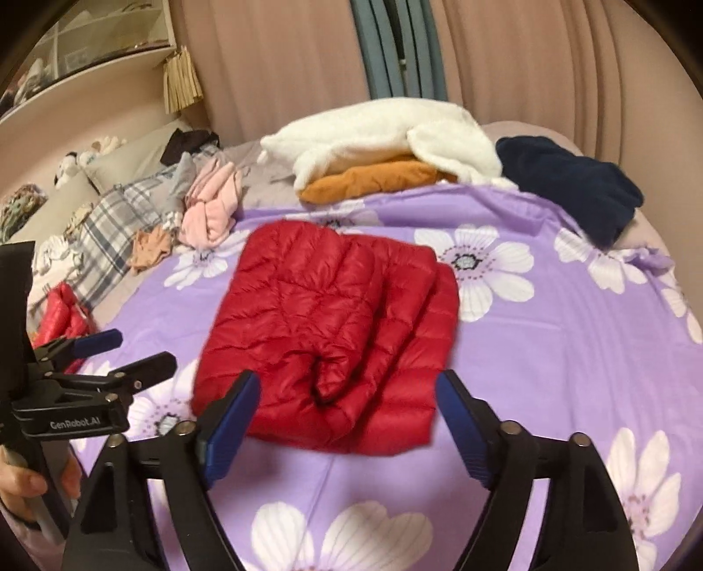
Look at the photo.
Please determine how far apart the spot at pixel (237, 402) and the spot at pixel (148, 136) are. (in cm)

174.3 centimeters

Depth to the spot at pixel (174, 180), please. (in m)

0.623 meters

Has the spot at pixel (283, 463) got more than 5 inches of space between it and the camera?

Yes

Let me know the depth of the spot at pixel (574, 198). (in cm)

35.5 centimeters

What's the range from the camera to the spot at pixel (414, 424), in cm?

20.6 centimeters

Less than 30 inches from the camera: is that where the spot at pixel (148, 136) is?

No

